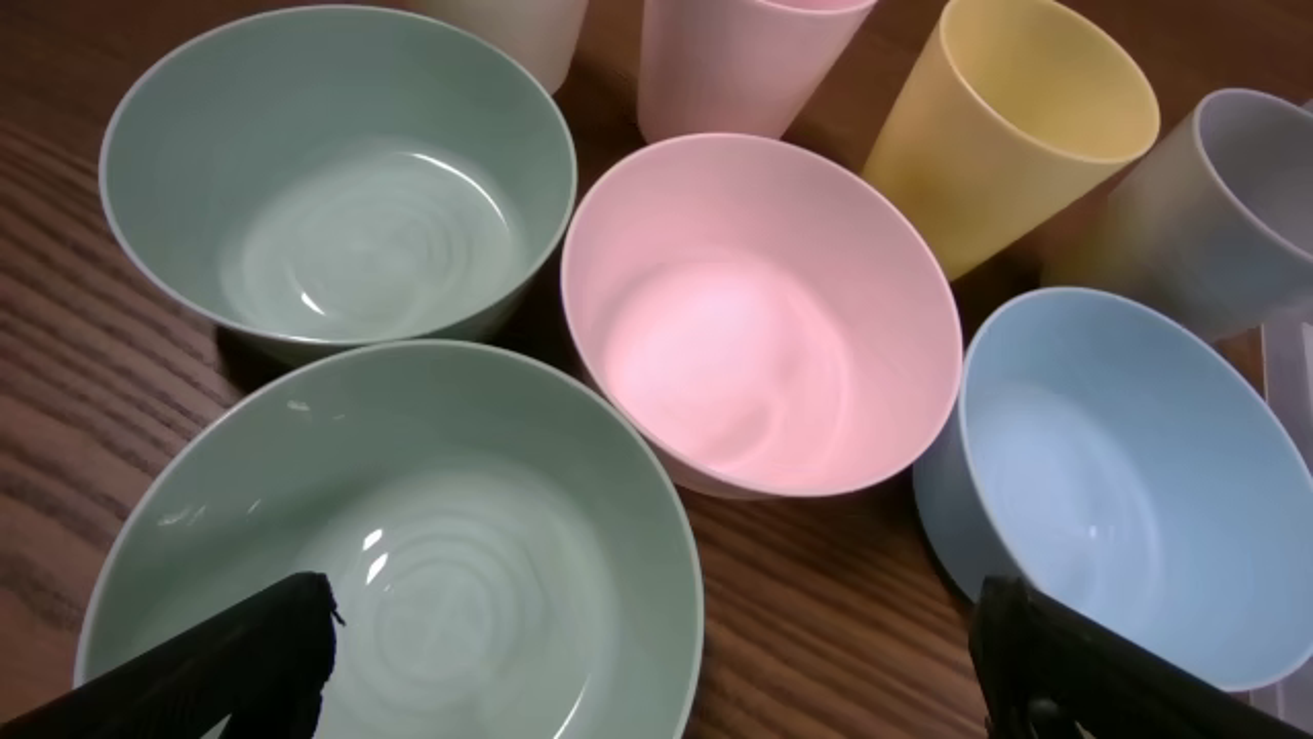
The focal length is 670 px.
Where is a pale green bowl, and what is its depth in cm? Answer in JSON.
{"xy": [409, 555], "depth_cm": 18.2}
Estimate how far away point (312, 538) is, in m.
0.177
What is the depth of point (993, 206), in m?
0.216
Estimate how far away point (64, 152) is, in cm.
21.5
